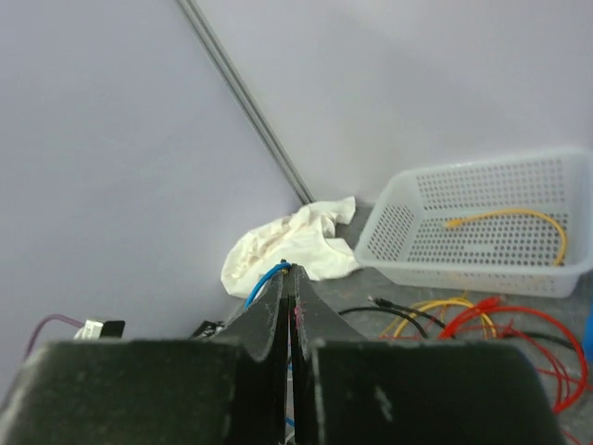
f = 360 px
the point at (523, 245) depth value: 60cm
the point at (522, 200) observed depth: 65cm
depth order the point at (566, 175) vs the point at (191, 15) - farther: The point at (191, 15)
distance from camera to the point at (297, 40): 73cm
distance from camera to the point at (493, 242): 64cm
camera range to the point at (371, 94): 72cm
